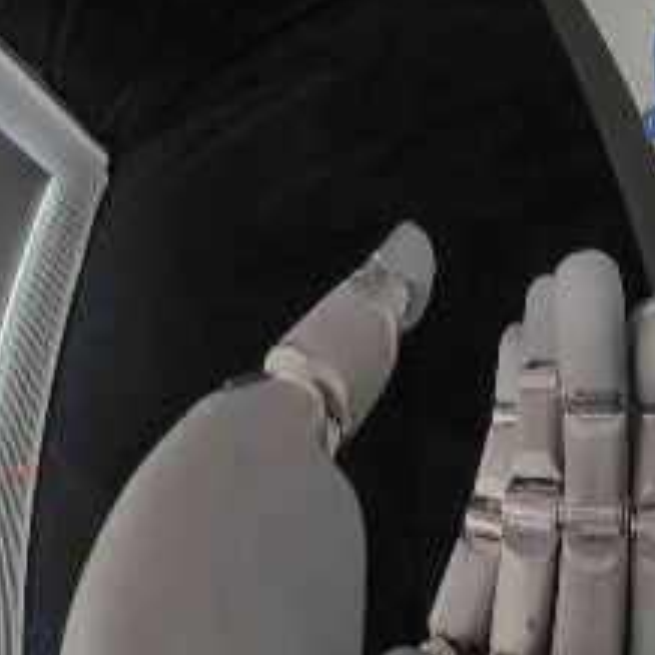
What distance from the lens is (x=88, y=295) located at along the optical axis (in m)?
1.685

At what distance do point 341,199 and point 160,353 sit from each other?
2.195 feet

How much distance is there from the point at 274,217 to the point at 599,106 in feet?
2.900

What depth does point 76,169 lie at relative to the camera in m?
1.869

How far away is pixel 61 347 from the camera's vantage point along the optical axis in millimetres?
1704

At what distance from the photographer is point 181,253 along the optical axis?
4.391ft

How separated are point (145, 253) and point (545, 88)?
1.358m

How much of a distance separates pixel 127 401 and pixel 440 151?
1110mm

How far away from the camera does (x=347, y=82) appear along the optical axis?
1167mm

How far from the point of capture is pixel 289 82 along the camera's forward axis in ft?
4.341

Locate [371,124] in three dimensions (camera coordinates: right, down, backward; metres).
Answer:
(0.103, -0.435, -1.055)

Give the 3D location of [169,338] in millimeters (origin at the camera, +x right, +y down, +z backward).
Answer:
(-489, 14, -1239)

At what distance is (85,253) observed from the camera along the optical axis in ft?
6.078

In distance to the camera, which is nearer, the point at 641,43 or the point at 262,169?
the point at 641,43

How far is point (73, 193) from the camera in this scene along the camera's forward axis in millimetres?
1846

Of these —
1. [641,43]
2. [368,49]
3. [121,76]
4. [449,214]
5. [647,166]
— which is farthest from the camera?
[121,76]

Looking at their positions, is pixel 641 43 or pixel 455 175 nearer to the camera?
pixel 641 43

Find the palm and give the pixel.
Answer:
(554, 602)
